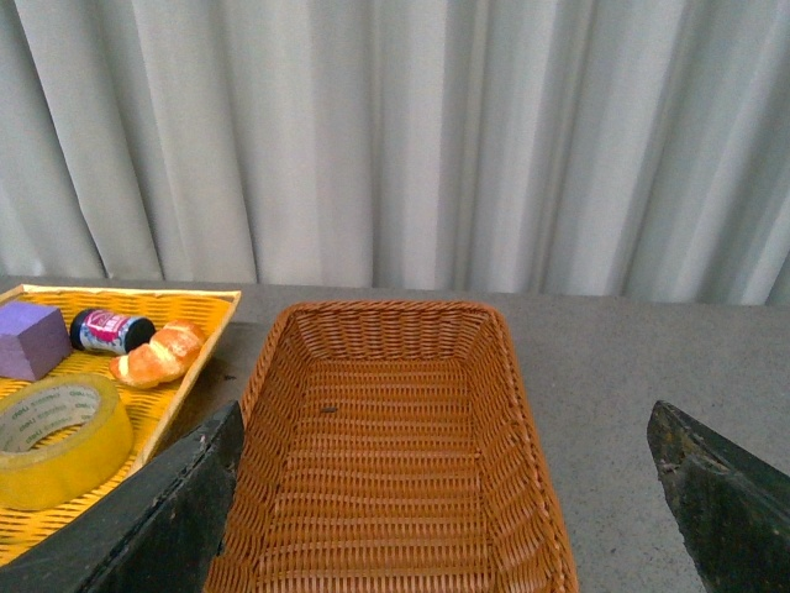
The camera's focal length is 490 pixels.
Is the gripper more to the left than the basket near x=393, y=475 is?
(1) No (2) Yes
(1) No
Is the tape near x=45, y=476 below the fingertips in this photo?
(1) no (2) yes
(2) yes
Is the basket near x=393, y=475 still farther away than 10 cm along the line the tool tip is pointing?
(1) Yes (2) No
(1) Yes
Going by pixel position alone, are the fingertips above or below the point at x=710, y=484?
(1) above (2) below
(1) above
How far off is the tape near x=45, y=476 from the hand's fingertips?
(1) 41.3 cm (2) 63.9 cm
(1) 41.3 cm
